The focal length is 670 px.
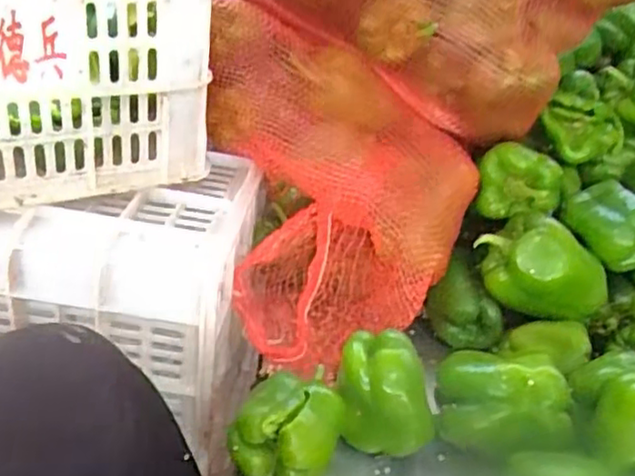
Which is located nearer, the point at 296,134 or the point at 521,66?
the point at 296,134

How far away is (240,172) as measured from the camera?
687 mm

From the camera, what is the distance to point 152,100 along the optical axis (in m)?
0.577

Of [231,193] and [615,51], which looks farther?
[615,51]

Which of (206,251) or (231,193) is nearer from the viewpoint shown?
(206,251)

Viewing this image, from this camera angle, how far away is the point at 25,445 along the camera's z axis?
0.425 m

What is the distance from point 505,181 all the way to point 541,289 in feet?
0.396

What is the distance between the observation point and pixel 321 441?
1.615ft

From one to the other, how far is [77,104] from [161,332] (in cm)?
20.0

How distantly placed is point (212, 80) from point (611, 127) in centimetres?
44.0

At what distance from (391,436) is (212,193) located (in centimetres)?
27.7

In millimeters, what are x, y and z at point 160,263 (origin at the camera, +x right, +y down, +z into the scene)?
(-133, 22, 566)

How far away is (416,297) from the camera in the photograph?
598 millimetres

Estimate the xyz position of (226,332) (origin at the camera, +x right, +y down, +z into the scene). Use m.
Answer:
(-0.089, 0.093, 0.654)

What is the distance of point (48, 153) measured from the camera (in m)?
0.551

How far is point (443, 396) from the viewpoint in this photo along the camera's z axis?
566mm

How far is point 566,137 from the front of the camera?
74.4cm

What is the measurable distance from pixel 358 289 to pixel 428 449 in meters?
0.159

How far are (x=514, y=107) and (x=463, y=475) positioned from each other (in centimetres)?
39.6

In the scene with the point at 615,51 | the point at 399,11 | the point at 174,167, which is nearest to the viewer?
the point at 174,167

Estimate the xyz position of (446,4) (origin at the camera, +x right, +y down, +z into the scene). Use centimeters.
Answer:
(13.5, -24.6, 70.5)

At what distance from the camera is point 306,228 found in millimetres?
656

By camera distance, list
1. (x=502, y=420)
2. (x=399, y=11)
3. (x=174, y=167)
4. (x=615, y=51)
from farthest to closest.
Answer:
(x=615, y=51) → (x=399, y=11) → (x=174, y=167) → (x=502, y=420)
